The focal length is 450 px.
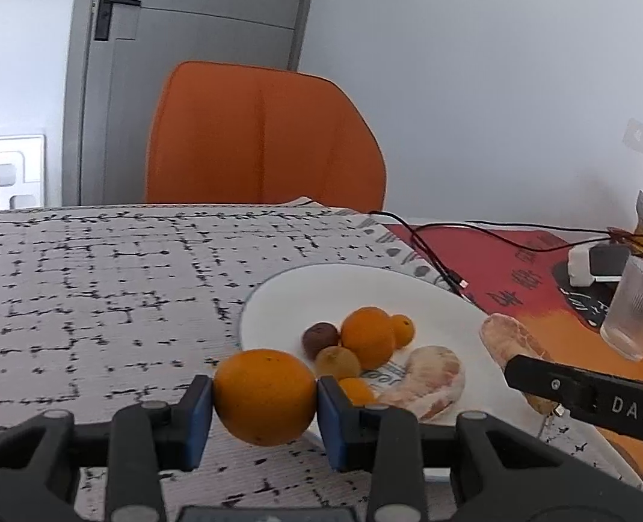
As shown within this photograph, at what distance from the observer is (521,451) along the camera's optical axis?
0.266 ft

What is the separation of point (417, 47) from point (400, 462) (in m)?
1.266

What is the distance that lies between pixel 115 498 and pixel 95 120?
5.354ft

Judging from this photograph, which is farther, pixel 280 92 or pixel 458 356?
pixel 280 92

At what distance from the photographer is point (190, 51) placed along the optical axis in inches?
57.33

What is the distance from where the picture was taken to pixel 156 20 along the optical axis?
1.338m

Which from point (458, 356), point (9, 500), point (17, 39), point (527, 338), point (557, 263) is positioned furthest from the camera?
point (17, 39)

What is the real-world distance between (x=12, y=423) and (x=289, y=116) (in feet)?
2.397

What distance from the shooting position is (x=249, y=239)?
0.431 metres

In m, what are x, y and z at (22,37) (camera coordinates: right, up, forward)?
(-0.979, 0.782, 1.127)

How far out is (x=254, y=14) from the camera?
4.939 ft

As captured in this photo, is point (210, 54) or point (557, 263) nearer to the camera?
point (557, 263)

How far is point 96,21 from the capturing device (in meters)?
1.232

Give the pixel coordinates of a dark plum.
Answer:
(320, 339)

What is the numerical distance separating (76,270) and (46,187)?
4.539 ft

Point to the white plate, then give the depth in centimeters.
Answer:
[332,294], 33.5 centimeters

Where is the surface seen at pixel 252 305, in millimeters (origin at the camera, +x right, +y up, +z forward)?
(-43, -28, 275)

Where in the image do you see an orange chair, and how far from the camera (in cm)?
[266, 144], 80.1 cm

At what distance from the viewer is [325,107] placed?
2.755 feet

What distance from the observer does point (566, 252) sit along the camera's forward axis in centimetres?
71.5

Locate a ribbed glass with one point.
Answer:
(642,309)

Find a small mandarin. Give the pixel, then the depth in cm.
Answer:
(402, 330), 32.0 cm
